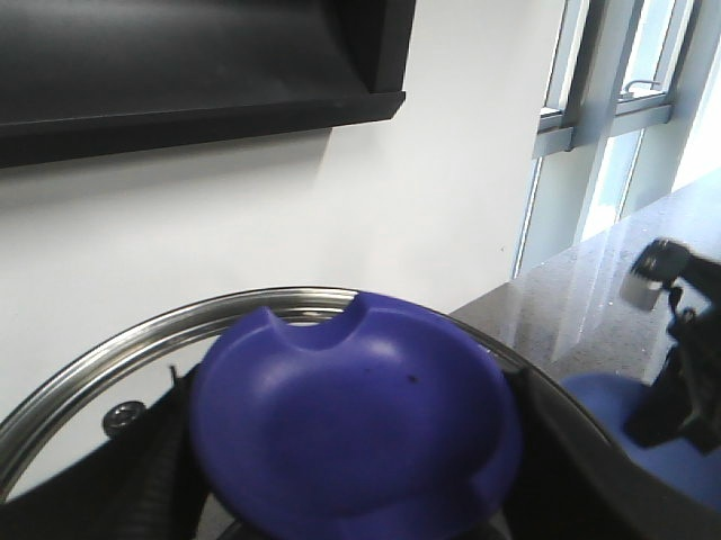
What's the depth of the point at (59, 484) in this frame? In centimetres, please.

6.9 cm

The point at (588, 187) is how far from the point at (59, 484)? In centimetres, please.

176.5 cm

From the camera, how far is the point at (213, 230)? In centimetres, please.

43.3 cm

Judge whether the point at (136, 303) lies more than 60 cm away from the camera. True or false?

false

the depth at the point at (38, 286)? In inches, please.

13.8 in

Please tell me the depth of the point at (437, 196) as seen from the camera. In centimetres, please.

64.3 cm

